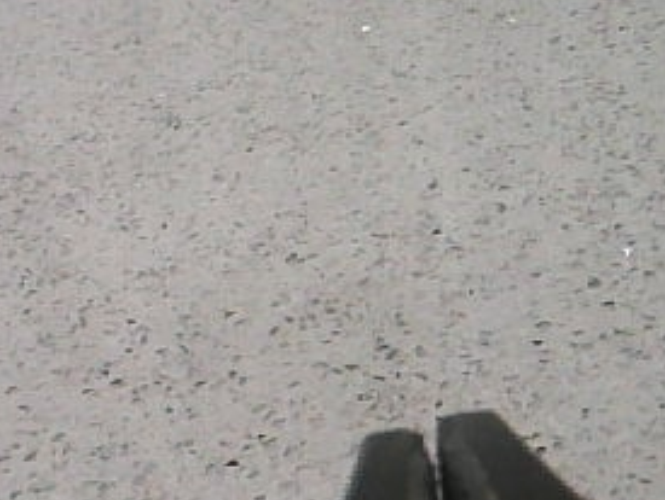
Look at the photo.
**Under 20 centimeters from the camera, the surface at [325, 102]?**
No

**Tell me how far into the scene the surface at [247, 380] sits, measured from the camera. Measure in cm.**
23.2

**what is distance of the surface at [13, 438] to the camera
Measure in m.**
0.229

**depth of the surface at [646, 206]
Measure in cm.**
26.0

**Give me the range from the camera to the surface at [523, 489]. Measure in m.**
0.100

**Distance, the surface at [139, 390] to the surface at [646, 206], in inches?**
4.6

